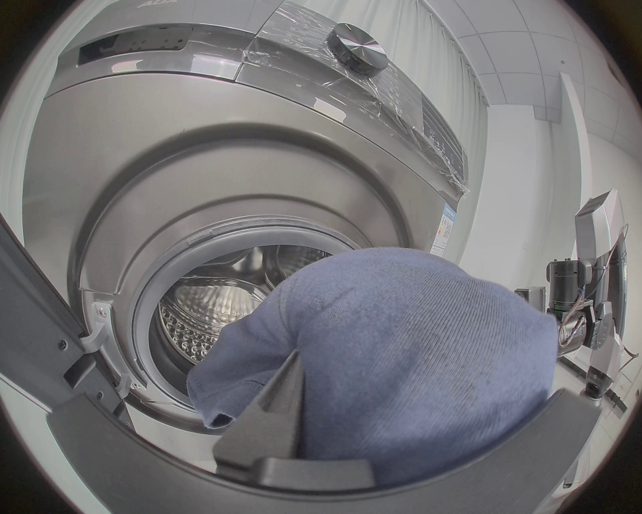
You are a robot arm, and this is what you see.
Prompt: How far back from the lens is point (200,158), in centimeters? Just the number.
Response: 9.6

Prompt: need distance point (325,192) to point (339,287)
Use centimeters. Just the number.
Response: 10.5

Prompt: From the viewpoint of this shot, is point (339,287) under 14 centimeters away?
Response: yes

